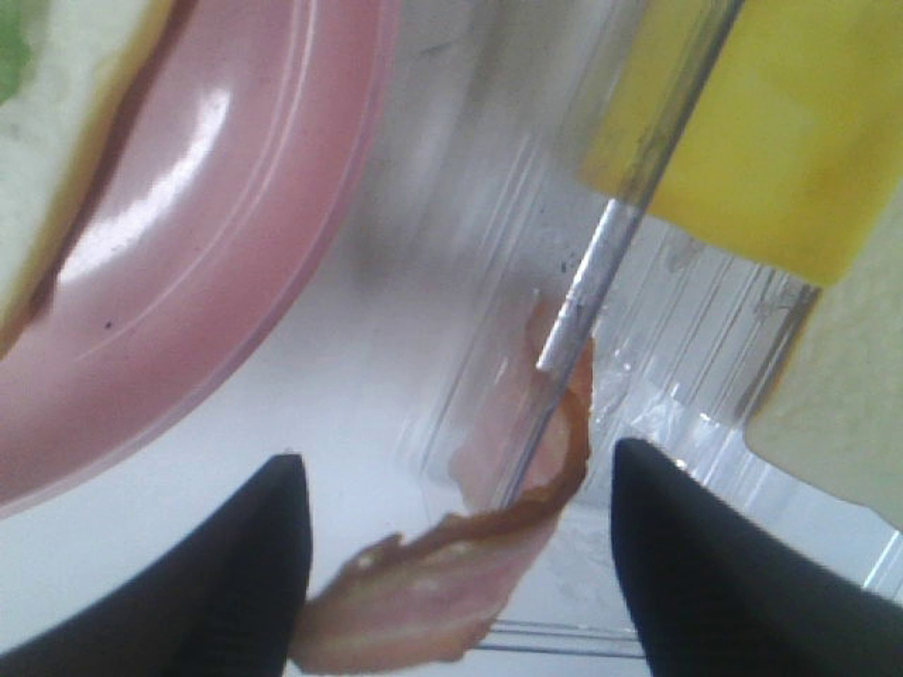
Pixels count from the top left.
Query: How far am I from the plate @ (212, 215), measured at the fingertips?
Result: 3.0 inches
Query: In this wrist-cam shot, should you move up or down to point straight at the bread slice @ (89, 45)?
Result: up
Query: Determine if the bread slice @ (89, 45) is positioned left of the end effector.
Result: yes
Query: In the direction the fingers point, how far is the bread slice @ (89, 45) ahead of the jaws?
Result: 1.1 inches
